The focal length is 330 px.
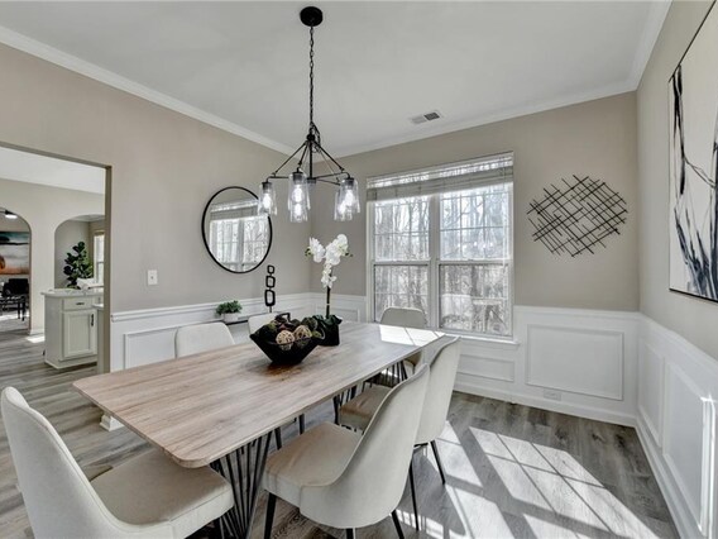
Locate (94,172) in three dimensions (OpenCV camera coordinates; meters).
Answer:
(-4.07, -1.48, 4.89)

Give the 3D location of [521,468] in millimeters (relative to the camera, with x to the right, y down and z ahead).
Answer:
(1017, 1256, 2165)

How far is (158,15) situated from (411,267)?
9.76 ft

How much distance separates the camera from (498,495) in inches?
75.1

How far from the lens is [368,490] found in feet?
3.59

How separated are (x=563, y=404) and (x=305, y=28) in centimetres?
348

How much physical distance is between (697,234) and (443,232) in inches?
85.2

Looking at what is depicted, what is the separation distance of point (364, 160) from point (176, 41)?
2.33 metres

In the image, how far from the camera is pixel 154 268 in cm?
279

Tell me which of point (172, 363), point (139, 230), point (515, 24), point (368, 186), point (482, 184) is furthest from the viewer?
point (368, 186)

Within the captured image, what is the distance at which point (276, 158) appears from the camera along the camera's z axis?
3961 millimetres

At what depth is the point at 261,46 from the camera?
216cm

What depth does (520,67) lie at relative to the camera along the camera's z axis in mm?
2509

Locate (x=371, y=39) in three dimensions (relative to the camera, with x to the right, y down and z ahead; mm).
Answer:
(69, -1465, 2134)

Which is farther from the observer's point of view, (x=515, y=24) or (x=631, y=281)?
(x=631, y=281)

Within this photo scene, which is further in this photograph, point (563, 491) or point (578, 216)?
point (578, 216)

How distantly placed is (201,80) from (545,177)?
302 centimetres

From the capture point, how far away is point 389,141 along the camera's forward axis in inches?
151

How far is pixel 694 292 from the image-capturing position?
1.55 metres

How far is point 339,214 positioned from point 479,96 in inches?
69.1

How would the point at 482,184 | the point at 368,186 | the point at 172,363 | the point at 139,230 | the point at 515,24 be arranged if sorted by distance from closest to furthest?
the point at 172,363 → the point at 515,24 → the point at 139,230 → the point at 482,184 → the point at 368,186

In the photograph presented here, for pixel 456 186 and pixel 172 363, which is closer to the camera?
pixel 172 363

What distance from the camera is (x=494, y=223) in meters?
3.32
